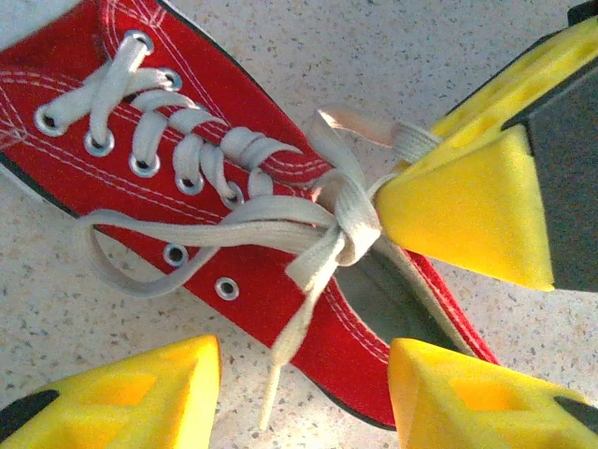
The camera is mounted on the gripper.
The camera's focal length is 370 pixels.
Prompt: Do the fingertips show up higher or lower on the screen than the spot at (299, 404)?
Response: The fingertips are higher in the picture.

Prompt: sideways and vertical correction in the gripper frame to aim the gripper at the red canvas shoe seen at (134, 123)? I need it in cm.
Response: It's 5.5 cm to the left and 4.9 cm up in the gripper's frame.

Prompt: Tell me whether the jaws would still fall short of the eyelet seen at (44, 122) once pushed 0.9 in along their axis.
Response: yes

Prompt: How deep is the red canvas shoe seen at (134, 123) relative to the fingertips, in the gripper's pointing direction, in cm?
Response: The red canvas shoe seen at (134, 123): 4.9 cm.

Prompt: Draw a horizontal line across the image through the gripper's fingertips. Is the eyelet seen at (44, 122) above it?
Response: Yes.

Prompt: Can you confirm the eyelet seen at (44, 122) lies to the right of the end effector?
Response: no

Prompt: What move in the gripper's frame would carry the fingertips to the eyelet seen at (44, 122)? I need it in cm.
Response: The fingertips will meet the eyelet seen at (44, 122) after a gripper-frame move of 8.3 cm to the left, 5.0 cm up and 4.7 cm forward.

